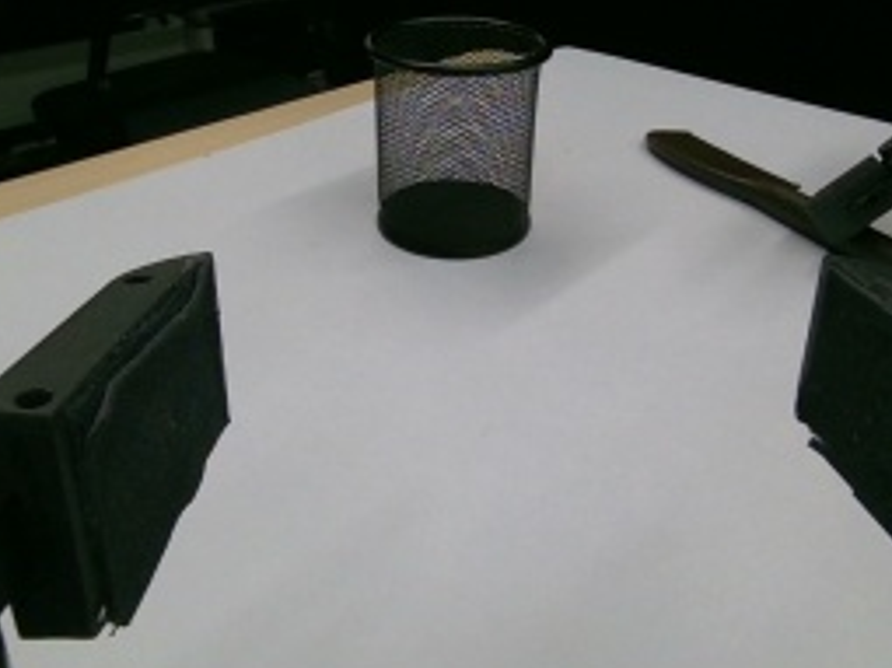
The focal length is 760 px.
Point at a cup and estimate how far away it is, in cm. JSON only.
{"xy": [439, 190], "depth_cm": 36.8}
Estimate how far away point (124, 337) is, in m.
0.079
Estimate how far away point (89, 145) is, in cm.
113.0
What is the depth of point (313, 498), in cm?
25.4
